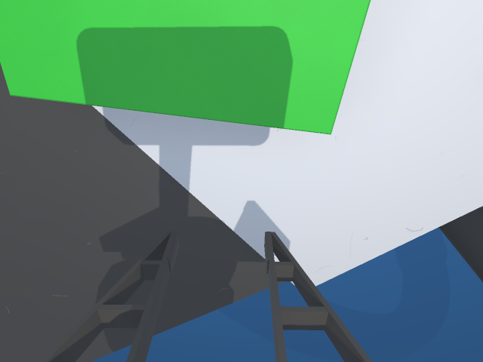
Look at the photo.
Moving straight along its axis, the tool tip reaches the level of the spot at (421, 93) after 5.0cm.
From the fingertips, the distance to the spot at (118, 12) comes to 10.1cm.
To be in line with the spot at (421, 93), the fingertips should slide 10.1cm to the right.
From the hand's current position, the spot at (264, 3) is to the right.
